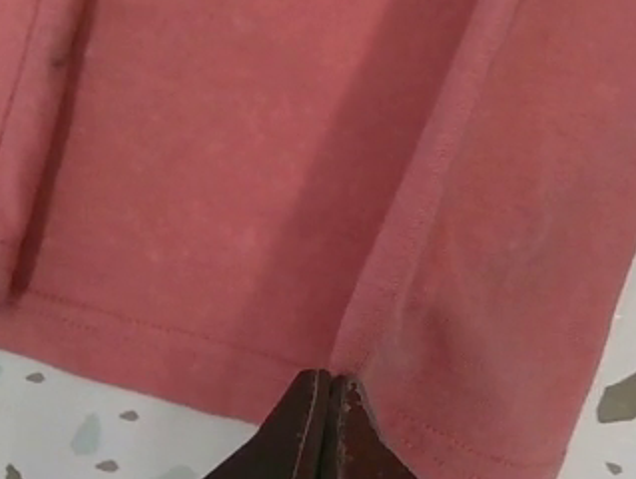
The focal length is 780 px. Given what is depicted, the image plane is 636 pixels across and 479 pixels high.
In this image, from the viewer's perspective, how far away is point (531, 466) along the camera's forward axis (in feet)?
0.70

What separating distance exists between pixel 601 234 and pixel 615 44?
0.160ft

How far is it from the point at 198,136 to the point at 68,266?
0.05 metres

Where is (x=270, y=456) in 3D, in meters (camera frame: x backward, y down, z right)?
(-0.101, 0.028, -0.006)

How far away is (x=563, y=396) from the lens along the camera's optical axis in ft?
0.69

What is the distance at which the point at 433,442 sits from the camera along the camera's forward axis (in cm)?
20.8

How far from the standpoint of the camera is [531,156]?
195 millimetres

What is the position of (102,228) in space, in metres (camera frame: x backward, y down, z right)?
(-0.220, -0.003, -0.059)

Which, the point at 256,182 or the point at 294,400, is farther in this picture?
the point at 256,182

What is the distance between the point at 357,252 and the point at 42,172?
0.09 m

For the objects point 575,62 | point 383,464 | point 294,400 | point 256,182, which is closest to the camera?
point 383,464

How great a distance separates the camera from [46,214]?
22.0 cm

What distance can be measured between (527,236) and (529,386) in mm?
42

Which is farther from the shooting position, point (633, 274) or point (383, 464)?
point (633, 274)

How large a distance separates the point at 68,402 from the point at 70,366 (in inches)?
0.44

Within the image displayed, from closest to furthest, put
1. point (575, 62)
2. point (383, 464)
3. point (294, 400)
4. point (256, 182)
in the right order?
point (383, 464) < point (294, 400) < point (575, 62) < point (256, 182)

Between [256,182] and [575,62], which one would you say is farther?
[256,182]

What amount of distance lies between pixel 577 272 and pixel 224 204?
9.7 centimetres

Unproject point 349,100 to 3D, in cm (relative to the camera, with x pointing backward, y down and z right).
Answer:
(-20.8, -3.7, 0.9)

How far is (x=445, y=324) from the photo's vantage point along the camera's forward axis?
7.90 inches

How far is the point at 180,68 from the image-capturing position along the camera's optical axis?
0.21 meters

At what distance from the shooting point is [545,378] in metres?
0.21

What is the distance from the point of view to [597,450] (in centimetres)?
21.7
